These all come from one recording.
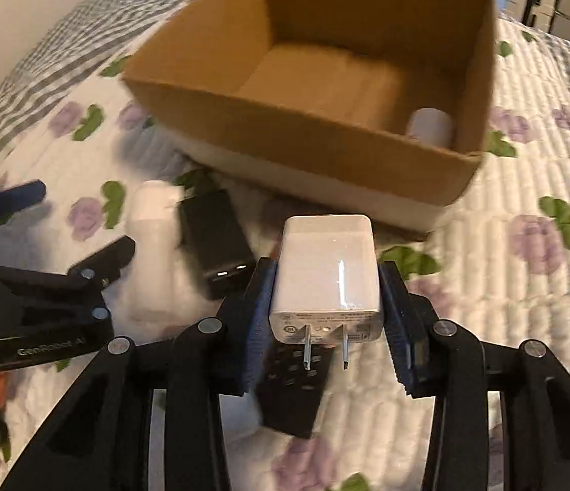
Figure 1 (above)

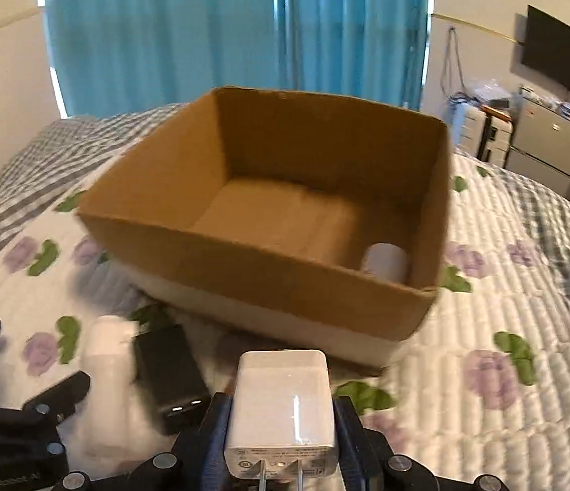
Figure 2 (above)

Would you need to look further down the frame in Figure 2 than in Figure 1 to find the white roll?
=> yes
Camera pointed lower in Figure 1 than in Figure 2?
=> yes
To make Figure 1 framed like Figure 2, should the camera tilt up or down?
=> up
